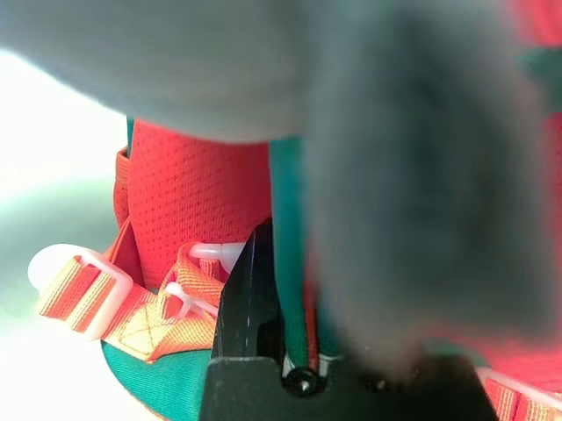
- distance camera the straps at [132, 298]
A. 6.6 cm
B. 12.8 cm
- B
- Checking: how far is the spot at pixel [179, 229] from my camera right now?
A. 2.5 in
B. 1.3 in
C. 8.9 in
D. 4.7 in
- D
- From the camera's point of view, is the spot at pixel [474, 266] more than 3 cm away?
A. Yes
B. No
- A
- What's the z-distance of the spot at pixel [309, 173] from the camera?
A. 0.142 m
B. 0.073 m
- B
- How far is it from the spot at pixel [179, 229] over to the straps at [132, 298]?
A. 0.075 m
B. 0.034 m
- B
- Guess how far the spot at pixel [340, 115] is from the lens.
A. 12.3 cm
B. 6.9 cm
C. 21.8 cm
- B
